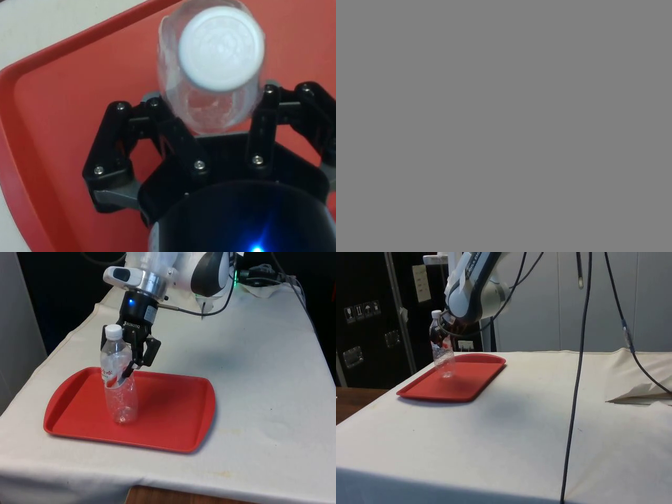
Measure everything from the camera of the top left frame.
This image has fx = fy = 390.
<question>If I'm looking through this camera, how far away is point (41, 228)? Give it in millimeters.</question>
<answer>That's 356 millimeters.</answer>
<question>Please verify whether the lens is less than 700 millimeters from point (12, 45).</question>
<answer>yes</answer>
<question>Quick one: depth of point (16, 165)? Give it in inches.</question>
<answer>The depth is 14.1 inches.</answer>
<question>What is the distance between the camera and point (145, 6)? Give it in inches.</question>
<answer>Roughly 14.3 inches.</answer>
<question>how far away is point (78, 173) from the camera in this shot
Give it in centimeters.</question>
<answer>38.2 centimeters.</answer>
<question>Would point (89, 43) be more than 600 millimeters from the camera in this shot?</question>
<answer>no</answer>
